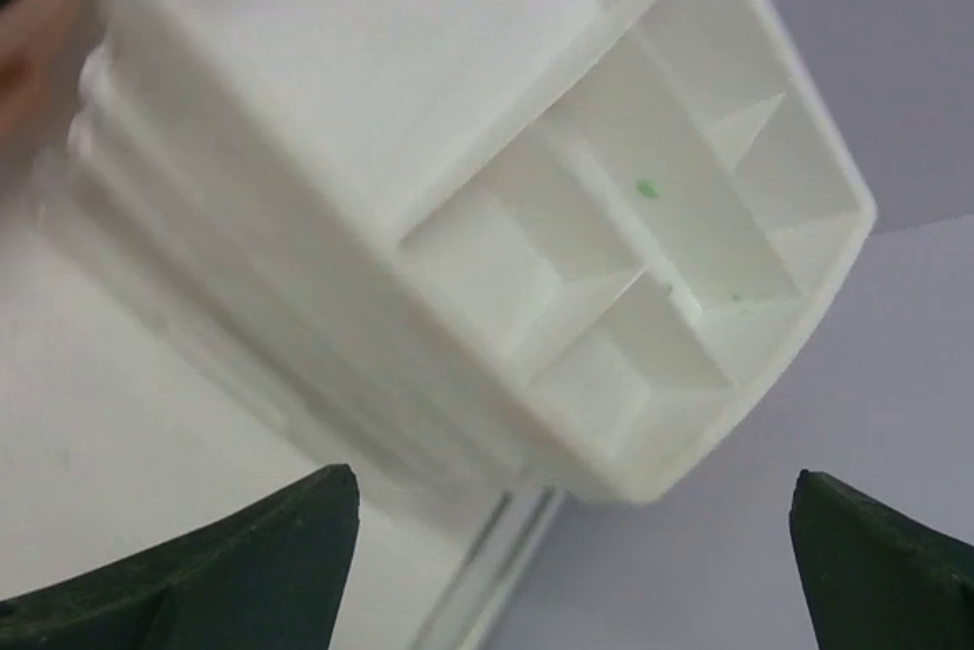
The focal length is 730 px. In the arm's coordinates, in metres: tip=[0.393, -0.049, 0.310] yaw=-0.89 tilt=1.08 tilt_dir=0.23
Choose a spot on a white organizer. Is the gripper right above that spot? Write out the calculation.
White organizer: pixel (501, 206)
Where the gripper would land: (215, 448)
Offset right in the image ≈ 0.069 m
Offset up in the image ≈ 0.105 m
Image right, in the arm's axes = (cos(yaw), sin(yaw)) = (cos(-0.89), sin(-0.89)) = (0.629, -0.777)
Image up, in the arm's axes = (-sin(yaw), cos(yaw)) = (0.777, 0.629)
Move = offset right × image right + offset up × image up = 0.069 × (0.629, -0.777) + 0.105 × (0.777, 0.629) = (0.125, 0.012) m
New position = tip + move = (0.393, -0.049) + (0.125, 0.012) = (0.518, -0.037) m
Length of the move = √(0.125² + 0.012²) = 0.126 m
Lined up (within 0.02 m)? 0.126 ≥ 0.02, so no
